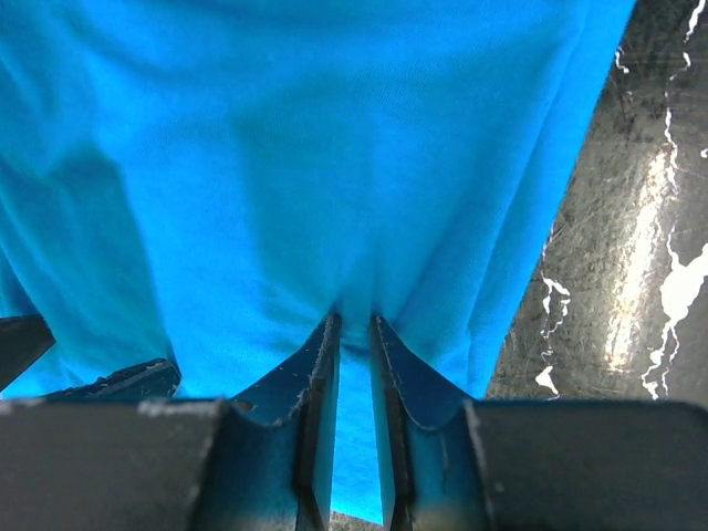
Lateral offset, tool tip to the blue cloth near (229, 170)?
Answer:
4 cm left or so.
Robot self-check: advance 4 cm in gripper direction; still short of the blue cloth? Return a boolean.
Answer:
false
